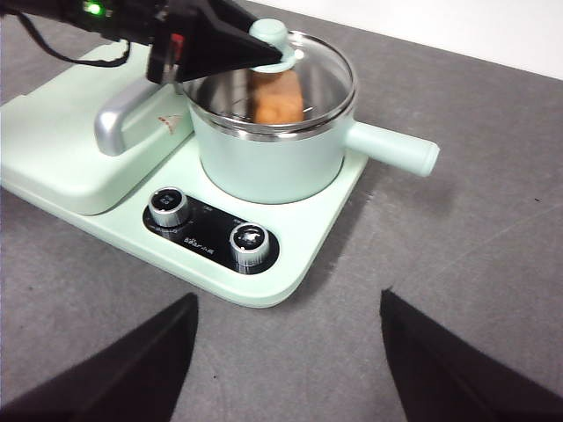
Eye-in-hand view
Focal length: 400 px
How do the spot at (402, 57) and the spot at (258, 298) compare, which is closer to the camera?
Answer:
The spot at (258, 298)
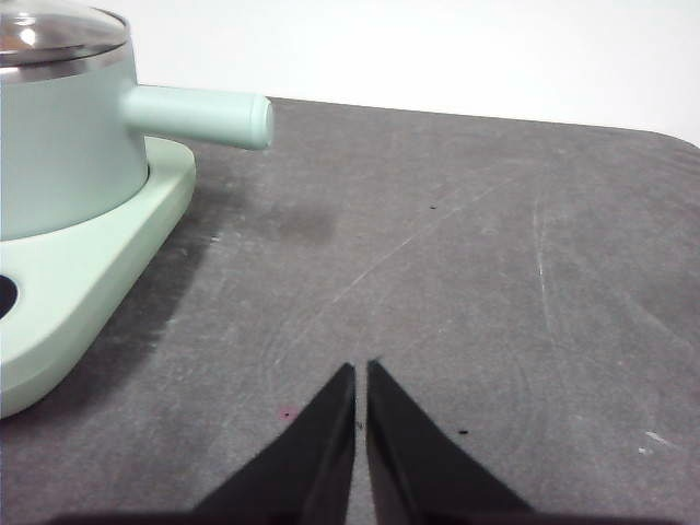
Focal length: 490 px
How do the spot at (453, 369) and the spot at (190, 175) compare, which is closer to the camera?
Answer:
The spot at (453, 369)
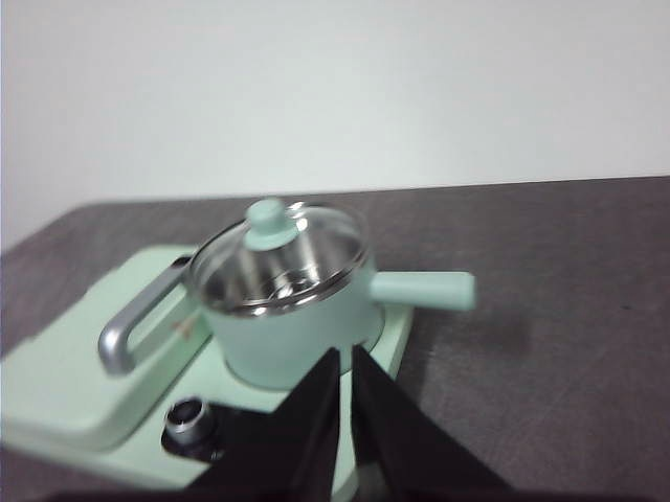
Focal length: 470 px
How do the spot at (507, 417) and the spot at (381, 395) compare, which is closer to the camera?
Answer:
The spot at (381, 395)
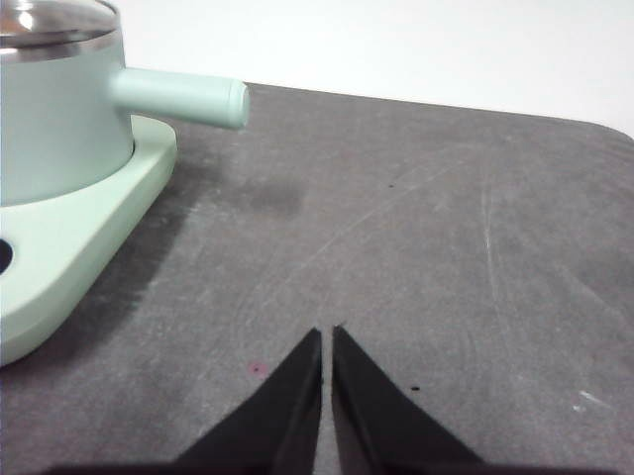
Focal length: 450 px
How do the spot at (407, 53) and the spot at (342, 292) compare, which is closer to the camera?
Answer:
The spot at (342, 292)
